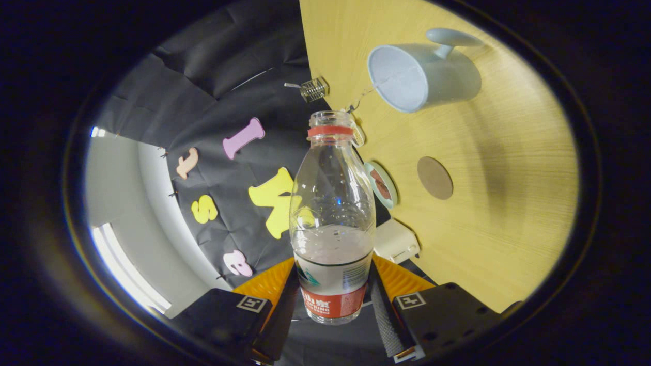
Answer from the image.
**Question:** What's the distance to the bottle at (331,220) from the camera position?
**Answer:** 3.6 inches

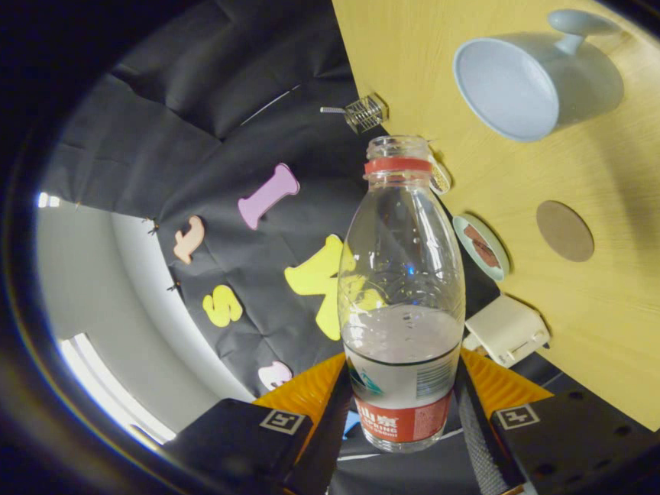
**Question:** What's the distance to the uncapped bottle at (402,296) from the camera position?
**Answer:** 3.5 inches

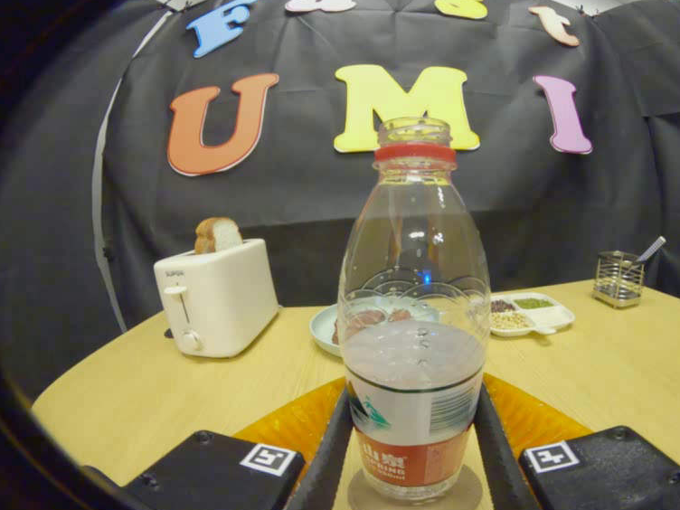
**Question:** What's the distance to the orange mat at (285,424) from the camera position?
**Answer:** 3.8 inches

